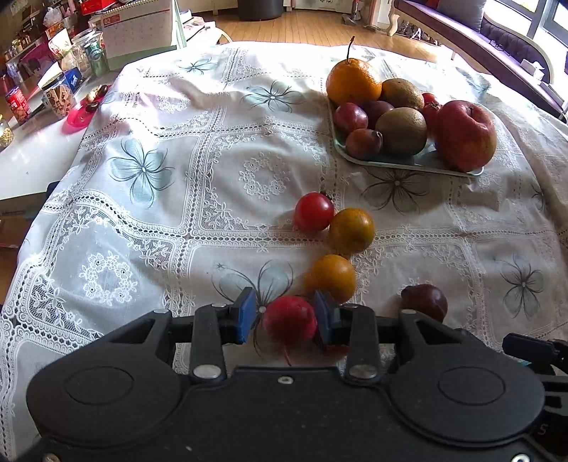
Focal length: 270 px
What's the front-to-back distance from the point at (192,324) to the point at (74,272), relative to the camera?
[A] 52 mm
[B] 86 mm
A

depth of the point at (437,341)
[A] 36 mm
[B] 74 mm
B

what depth is the point at (349,134) at
[A] 145 mm
[B] 83 mm
[C] 254 mm
C

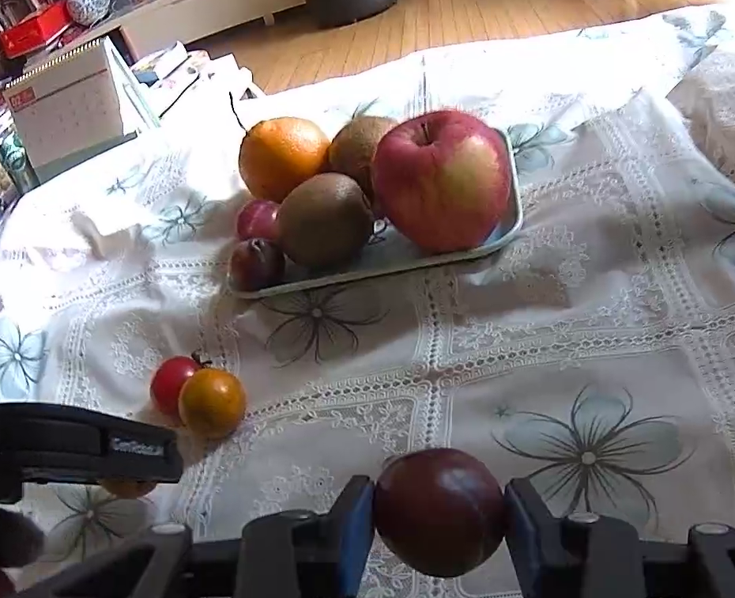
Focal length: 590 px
depth of the point at (714,300)
[A] 263 mm
[B] 476 mm
[C] 146 mm
A

what depth is the point at (299,304) at
[A] 350 mm
[B] 205 mm
[C] 598 mm
[D] 1022 mm
A

